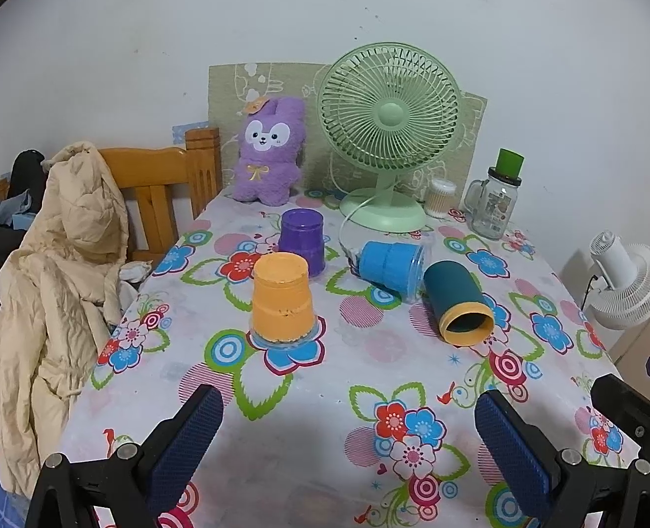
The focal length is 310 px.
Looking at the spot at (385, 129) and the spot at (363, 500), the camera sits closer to the spot at (363, 500).
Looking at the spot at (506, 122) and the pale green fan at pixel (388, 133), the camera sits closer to the pale green fan at pixel (388, 133).
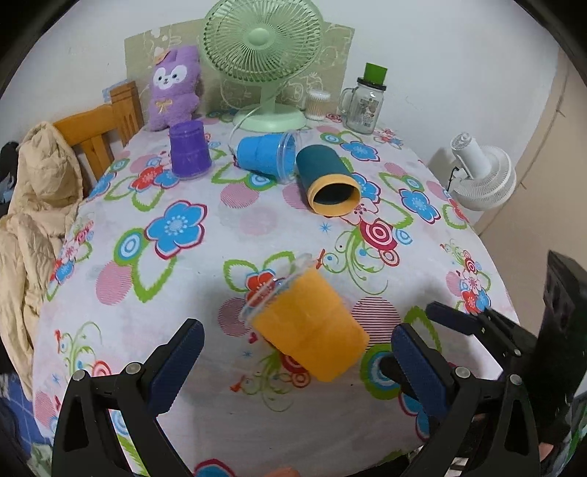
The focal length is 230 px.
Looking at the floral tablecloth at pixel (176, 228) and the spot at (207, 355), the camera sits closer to the spot at (207, 355).
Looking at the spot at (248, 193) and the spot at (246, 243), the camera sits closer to the spot at (246, 243).
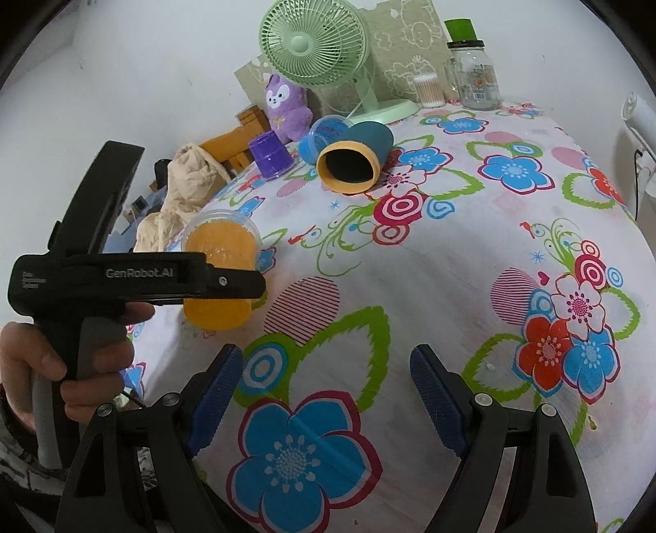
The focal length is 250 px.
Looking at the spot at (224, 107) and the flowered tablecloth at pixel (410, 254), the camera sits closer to the flowered tablecloth at pixel (410, 254).
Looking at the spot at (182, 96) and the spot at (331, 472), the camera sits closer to the spot at (331, 472).
